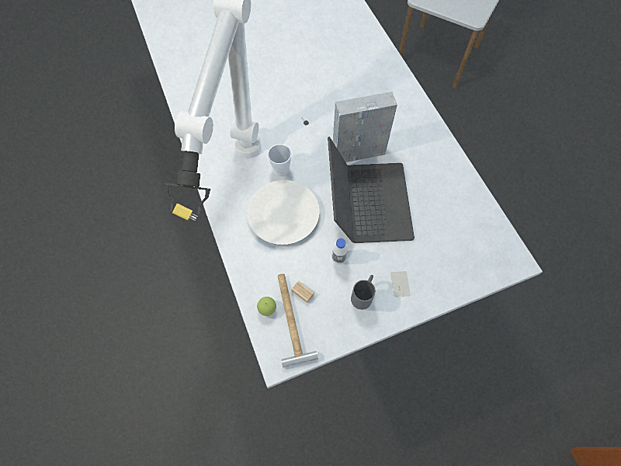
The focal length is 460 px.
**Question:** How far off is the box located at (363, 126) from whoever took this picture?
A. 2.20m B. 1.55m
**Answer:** B

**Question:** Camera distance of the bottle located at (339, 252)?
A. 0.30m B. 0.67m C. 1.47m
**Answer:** C

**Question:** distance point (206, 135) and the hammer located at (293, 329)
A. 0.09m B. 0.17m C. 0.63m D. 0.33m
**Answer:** C

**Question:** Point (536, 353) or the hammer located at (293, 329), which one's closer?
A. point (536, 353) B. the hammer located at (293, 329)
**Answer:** B

